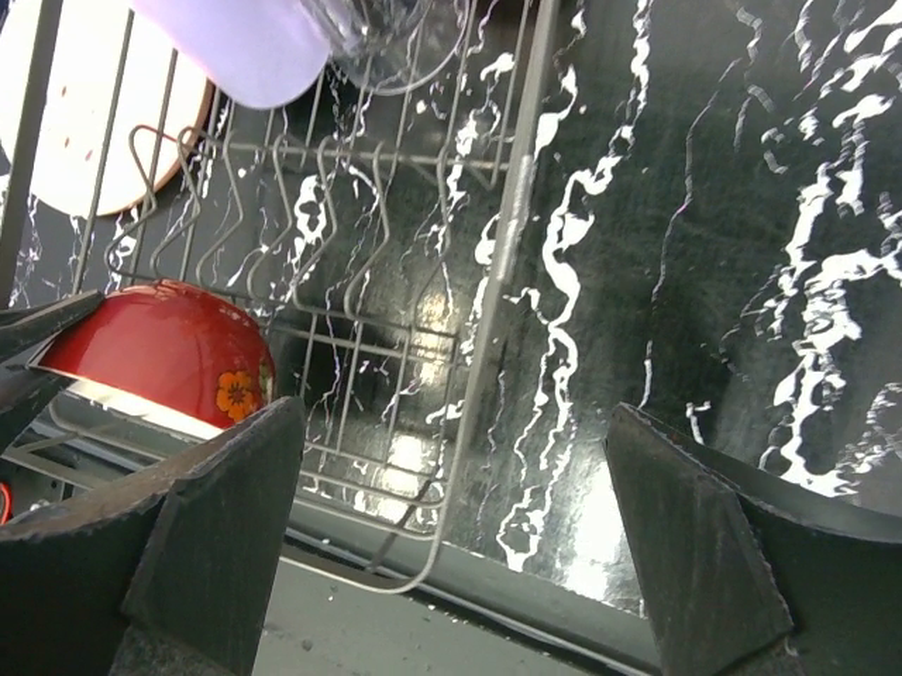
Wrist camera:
Operator: Does moving the gripper forward 3cm result in the fingertips stopping short of the bowl @ (167, 355)? Reply YES or NO.
Robot: YES
Operator: How must the dish rack @ (381, 471) translate in the camera frame (left/right, up/down, forward/back) to arrive where the bowl @ (167, 355) is?
Robot: left by 8.1cm; up by 7.5cm; back by 10.7cm
